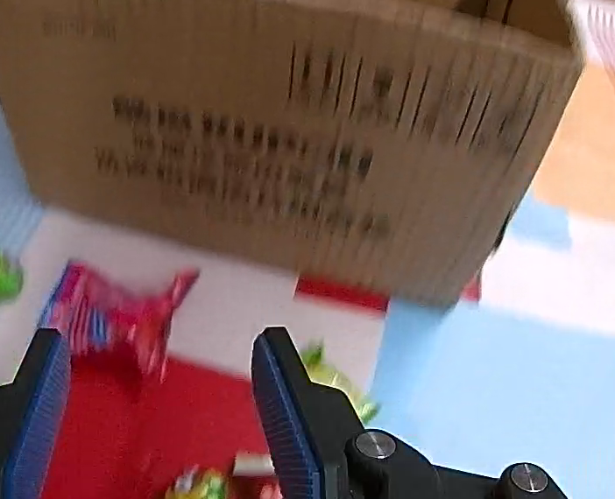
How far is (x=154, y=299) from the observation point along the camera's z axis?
0.23 meters

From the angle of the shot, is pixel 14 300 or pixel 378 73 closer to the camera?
pixel 378 73

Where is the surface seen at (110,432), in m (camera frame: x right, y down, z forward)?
(-0.081, 0.081, 0.215)

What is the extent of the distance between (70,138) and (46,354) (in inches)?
5.89

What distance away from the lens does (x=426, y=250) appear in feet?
0.74

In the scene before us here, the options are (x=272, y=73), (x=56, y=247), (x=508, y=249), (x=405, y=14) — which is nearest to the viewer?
(x=405, y=14)

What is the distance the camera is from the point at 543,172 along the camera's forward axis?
1.083 feet

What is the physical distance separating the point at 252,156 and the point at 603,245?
0.23 metres

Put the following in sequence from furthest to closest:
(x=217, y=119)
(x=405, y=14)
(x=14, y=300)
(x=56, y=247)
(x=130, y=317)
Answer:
(x=56, y=247) → (x=14, y=300) → (x=130, y=317) → (x=217, y=119) → (x=405, y=14)

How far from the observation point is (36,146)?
22.8 centimetres

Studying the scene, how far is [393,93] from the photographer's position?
0.541 feet

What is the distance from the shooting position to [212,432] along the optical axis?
0.725ft

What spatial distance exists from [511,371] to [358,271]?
9.4 cm

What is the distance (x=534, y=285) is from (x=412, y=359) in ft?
0.29

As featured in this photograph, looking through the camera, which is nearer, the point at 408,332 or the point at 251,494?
the point at 251,494

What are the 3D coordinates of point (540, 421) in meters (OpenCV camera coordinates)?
(0.118, 0.083, 0.239)

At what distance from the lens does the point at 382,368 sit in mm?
247

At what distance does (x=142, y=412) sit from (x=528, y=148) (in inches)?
7.31

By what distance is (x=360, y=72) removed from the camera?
16.2 cm

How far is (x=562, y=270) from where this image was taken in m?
0.29

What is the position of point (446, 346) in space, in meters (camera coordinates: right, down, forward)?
(0.069, 0.047, 0.256)

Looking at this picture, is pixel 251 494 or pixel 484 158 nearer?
pixel 484 158

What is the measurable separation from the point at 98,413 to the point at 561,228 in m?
0.27
